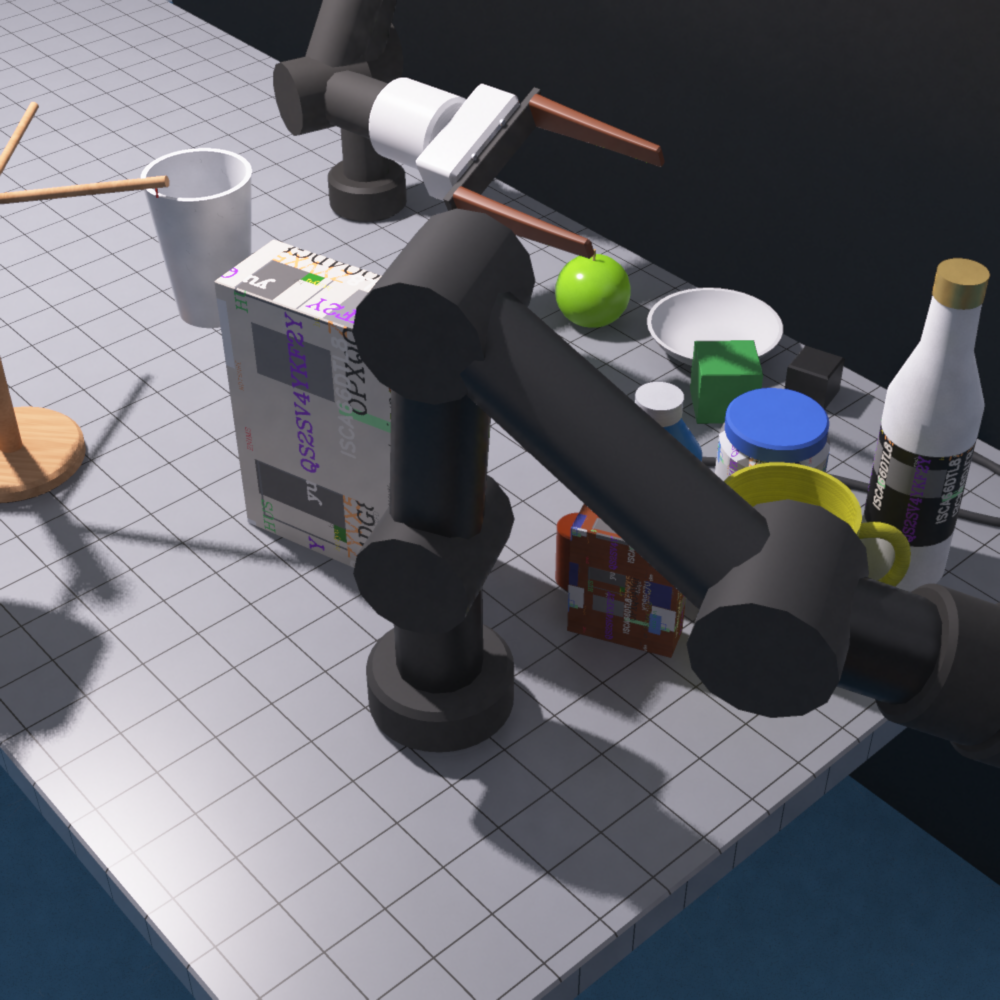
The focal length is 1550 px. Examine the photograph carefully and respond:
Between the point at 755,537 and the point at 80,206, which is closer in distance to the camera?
the point at 755,537

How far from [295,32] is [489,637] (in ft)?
4.639

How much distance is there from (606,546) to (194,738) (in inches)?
10.93

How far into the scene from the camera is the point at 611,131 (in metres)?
1.055

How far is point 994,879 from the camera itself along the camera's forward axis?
1.794m

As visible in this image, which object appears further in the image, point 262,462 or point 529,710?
point 262,462

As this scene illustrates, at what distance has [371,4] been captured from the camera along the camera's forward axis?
1.144 m

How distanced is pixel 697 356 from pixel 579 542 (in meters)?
0.274

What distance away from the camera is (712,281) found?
1718 millimetres

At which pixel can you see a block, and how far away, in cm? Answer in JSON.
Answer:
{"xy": [722, 376], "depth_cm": 115.9}

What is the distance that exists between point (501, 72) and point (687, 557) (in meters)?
1.254

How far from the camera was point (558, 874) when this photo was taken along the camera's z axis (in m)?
0.867

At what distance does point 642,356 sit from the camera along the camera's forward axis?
1258mm

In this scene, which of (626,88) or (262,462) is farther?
(626,88)

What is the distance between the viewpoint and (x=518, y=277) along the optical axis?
2.541 ft

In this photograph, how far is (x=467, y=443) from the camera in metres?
0.808

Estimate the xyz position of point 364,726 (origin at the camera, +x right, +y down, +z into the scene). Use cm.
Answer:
(-8.3, 13.9, 95.2)

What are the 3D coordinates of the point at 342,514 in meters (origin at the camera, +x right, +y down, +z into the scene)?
(-0.105, 0.010, 1.035)
